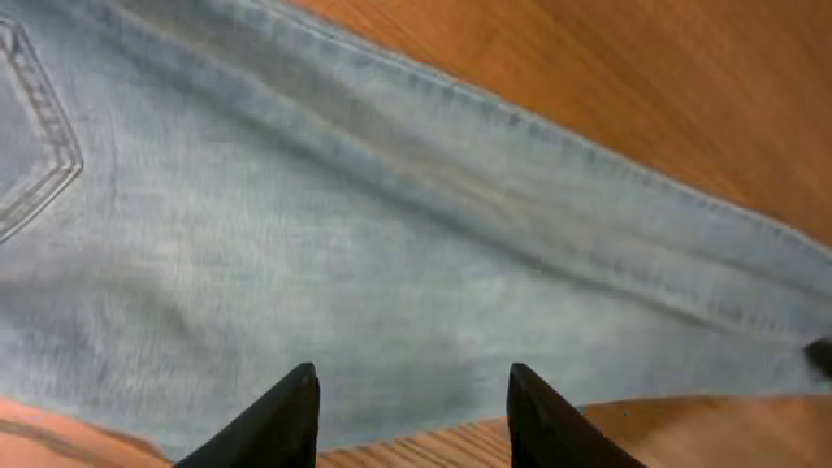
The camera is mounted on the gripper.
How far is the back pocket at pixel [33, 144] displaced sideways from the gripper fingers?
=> 7.1 inches left.
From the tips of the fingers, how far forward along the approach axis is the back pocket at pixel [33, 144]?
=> About 4.9 inches.
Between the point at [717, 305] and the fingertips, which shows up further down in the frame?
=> The fingertips.
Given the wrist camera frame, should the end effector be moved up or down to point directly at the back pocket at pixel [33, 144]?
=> Up.
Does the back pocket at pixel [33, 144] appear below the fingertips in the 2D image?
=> No.
